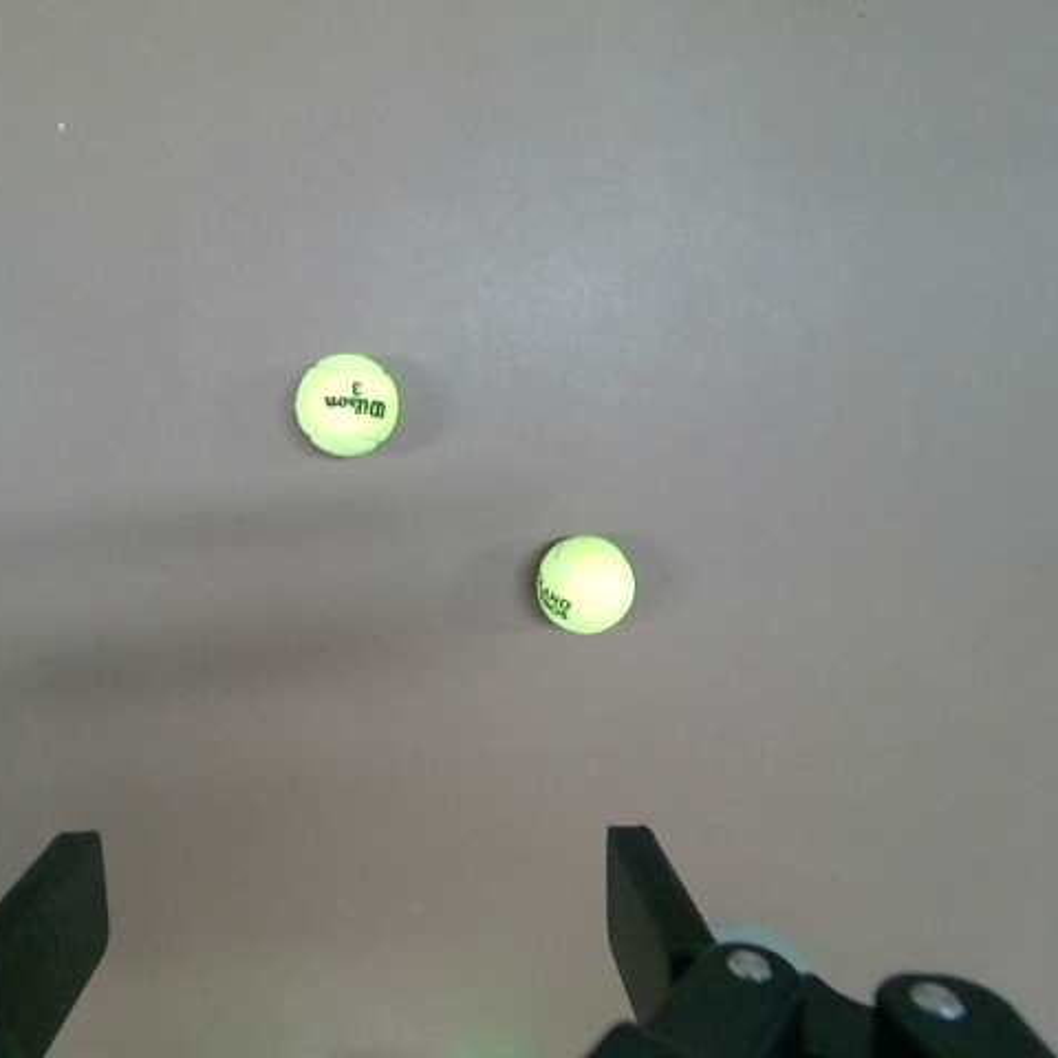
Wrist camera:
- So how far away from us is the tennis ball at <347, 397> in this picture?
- 0.549 meters
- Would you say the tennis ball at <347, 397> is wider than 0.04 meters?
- yes
